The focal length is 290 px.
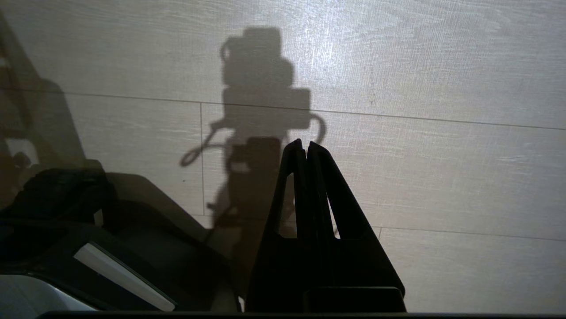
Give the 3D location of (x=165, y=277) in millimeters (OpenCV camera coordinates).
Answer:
(-139, 138, 331)

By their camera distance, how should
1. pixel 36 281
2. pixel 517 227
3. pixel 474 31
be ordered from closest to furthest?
pixel 36 281 < pixel 474 31 < pixel 517 227

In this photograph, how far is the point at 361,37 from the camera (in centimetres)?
39.9

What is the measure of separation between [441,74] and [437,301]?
0.440 meters

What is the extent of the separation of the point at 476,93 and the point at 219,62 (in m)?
0.383

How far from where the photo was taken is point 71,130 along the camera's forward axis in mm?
450

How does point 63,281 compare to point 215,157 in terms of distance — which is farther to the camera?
point 215,157

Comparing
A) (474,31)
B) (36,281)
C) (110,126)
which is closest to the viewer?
(36,281)

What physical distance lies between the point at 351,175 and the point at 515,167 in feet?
0.881

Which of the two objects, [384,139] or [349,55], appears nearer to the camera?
[349,55]

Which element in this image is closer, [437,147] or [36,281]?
[36,281]

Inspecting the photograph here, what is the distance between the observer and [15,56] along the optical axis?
16.21 inches

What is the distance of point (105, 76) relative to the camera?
1.382ft

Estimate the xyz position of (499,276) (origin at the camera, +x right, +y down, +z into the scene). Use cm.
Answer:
(41.2, 22.5, 54.0)

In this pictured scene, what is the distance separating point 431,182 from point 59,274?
0.502 meters

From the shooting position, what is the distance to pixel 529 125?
438 millimetres

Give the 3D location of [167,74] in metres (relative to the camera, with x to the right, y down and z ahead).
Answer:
(-0.173, -0.125, 0.420)

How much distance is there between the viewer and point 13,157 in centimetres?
46.6

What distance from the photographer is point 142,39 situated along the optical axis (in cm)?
40.3

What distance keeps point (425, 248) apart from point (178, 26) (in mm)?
549

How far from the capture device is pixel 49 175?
395 millimetres

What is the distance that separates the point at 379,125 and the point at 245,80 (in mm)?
216

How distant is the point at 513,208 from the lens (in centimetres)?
48.8
